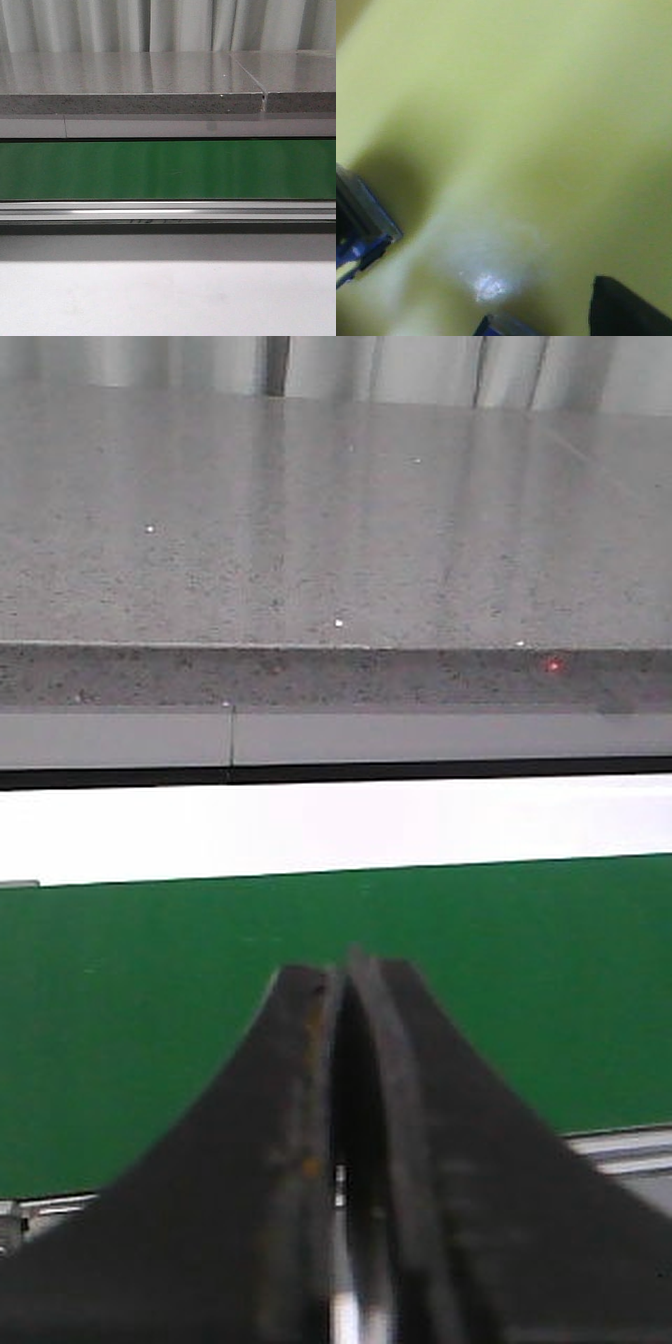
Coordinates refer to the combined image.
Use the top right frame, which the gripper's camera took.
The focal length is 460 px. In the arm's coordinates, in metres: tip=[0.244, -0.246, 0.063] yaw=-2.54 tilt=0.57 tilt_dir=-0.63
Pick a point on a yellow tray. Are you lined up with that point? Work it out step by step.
Yellow tray: pixel (557, 103)
Where the gripper would land: (491, 306)
Error right in the picture ≈ 0.027 m
Error up in the picture ≈ 0.073 m
Picture right, in the arm's axes = (cos(yaw), sin(yaw)) = (cos(-2.54), sin(-2.54)) = (-0.824, -0.566)
Picture up, in the arm's axes = (-sin(yaw), cos(yaw)) = (0.566, -0.824)
Move = error right × picture right + error up × picture up = 0.027 × (-0.824, -0.566) + 0.073 × (0.566, -0.824) = (0.019, -0.075) m
Target = tip + move = (0.244, -0.246) + (0.019, -0.075) = (0.263, -0.321) m
Distance to move = √(0.019² + (-0.075)²) = 0.077 m
Lined up (within 0.02 m)? 0.077 ≥ 0.02, so no
